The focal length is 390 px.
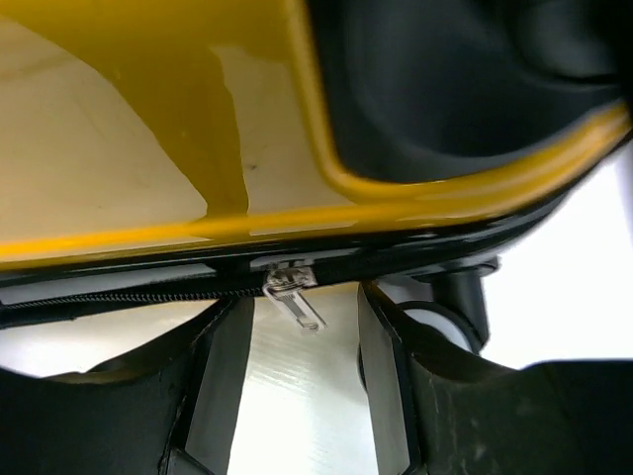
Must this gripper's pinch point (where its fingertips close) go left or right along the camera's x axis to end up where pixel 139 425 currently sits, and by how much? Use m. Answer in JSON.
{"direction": "left", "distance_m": 0.022}

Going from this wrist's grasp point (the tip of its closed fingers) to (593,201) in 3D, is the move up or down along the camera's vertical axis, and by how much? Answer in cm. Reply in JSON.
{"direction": "up", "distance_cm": 4.2}

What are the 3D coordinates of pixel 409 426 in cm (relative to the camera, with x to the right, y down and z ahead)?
(1.6, 3.2, 6.7)

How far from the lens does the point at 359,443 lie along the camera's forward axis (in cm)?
20.6

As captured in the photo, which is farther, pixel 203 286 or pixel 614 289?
pixel 614 289

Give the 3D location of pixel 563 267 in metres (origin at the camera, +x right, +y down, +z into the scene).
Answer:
(0.137, 0.015, 0.217)

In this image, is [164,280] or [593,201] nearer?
[164,280]

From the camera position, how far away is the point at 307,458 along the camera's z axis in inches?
8.19

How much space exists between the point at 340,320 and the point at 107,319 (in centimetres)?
15.1

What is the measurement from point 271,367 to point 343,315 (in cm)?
5.1

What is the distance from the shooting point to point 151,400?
0.063 meters

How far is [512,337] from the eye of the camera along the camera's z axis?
210 mm

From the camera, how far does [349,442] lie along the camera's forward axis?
0.207 meters

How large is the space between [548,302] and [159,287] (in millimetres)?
200

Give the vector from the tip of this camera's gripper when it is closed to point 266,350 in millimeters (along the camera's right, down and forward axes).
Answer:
(-25, 45, 79)

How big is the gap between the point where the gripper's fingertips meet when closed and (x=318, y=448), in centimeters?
11.0

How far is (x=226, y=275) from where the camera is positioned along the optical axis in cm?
11.2

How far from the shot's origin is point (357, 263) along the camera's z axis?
10.9 cm

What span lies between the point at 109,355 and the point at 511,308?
24.2 centimetres

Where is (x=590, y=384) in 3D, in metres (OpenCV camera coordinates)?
(0.023, 0.012, 0.032)

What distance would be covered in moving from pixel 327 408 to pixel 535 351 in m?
0.115

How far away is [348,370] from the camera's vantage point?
21.7 centimetres

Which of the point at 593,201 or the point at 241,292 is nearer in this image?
the point at 241,292

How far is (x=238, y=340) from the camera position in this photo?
12.3 cm

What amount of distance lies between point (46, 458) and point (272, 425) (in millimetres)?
188
